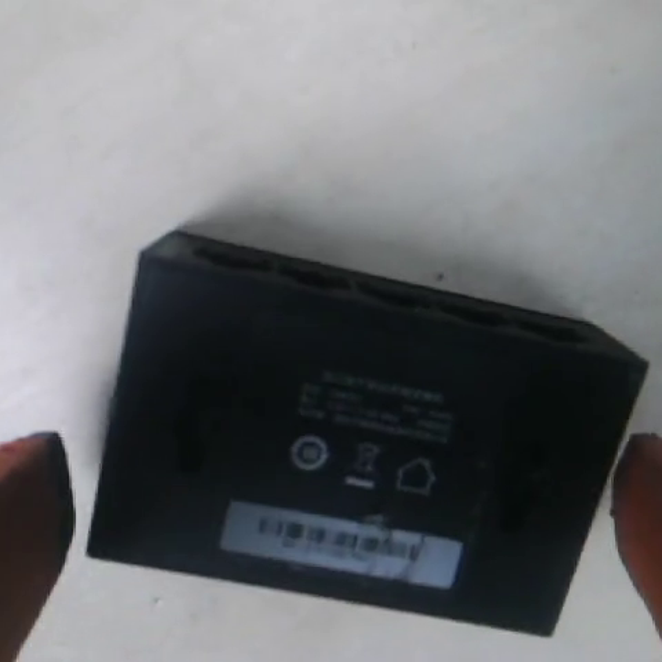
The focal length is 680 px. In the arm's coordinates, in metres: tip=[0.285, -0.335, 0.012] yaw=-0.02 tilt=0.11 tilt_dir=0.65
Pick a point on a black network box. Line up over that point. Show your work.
Black network box: at (334, 433)
Where the gripper would land: (349, 481)
Offset right in the picture ≈ -0.003 m
Offset up in the picture ≈ 0.013 m
Picture right, in the arm's axes = (cos(yaw), sin(yaw)) = (cos(-0.02), sin(-0.02)) = (1.000, -0.020)
Picture up, in the arm's axes = (-sin(yaw), cos(yaw)) = (0.020, 1.000)
Move = offset right × picture right + offset up × picture up = -0.003 × (1.000, -0.020) + 0.013 × (0.020, 1.000) = (-0.003, 0.013) m
Target = tip + move = (0.285, -0.335) + (-0.003, 0.013) = (0.282, -0.322) m
Length of the move = √((-0.003)² + 0.013²) = 0.013 m
Lined up to begin with (within 0.02 m)? 0.013 < 0.02, so yes
